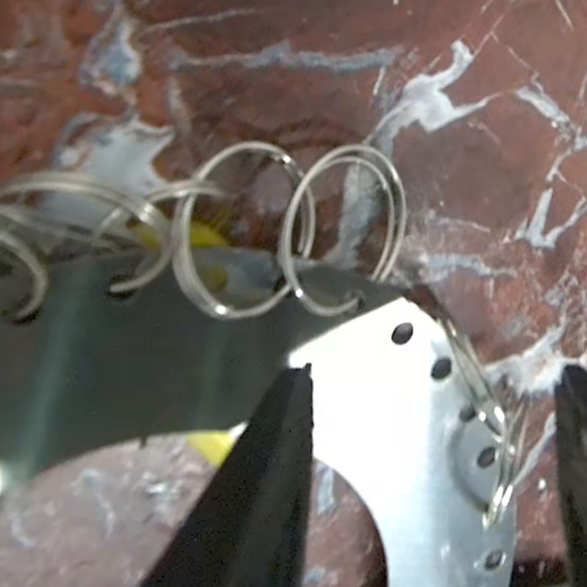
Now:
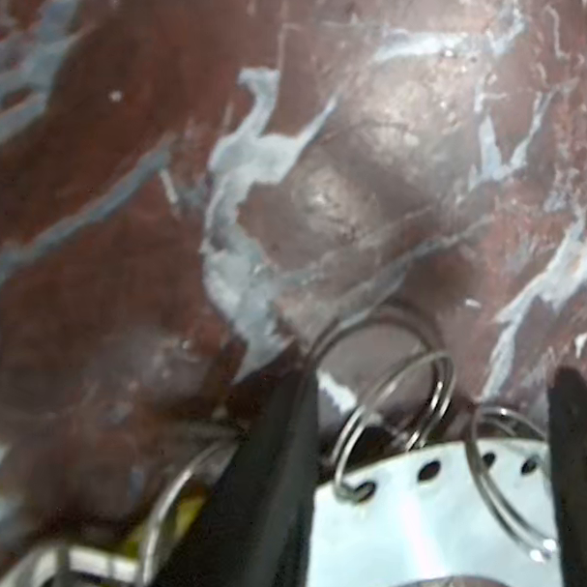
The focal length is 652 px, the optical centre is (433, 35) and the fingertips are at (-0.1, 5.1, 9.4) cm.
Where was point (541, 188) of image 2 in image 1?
[551, 275]
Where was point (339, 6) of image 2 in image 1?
[521, 43]
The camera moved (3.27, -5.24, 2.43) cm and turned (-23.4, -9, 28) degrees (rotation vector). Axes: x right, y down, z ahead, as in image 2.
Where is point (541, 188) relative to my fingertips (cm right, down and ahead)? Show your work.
Match in image 1: (551, 275)
Lens distortion: small
With the camera's turn undone = (551, 275) rotated by (23.4, 9, -28) degrees = (688, -95)
Disparity in y = -95 - 188 = -283 px
Pixels from centre = -95 - 35 = -130 px
Depth = (focal length * move down - pixels from centre * move ahead) / disparity = (652 * (-5.24) - (-130) * 2.43) / (-283) = (-3416.48 - (-315.9)) / (-283) = -3100.58 / (-283) = 11.0 cm
Right of the camera: about 1.8 cm
Down from the camera: about 2.4 cm
Offset = (right, down, depth) - fingertips = (1.8, 2.4, 11.0) - (-0.1, 5.1, 9.4) = (1.9, -2.7, 1.6) cm
Between the fingers? no
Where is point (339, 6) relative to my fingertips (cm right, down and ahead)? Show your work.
Match in image 1: (521, 43)
Lens distortion: small
With the camera's turn undone = (521, 43) rotated by (23.4, 9, -28) degrees = (562, -309)
Disparity in y = -309 - 6 = -315 px
Pixels from centre = -309 - 35 = -344 px
Depth = (focal length * move down - pixels from centre * move ahead) / disparity = (652 * (-5.24) - (-344) * 2.43) / (-315) = (-3416.48 - (-835.92)) / (-315) = -2580.56 / (-315) = 8.2 cm
Right of the camera = (x - centre x) * depth / focal length = (339 - 433) * 8.2 / 652 = -1.2 cm
Down from the camera = (y - centre y) * depth / focal length = (6 - 35) * 8.2 / 652 = -0.4 cm
Offset = (right, down, depth) - fingertips = (-1.2, -0.4, 8.2) - (-0.1, 5.1, 9.4) = (-1.1, -5.5, -1.2) cm
Between the fingers? no
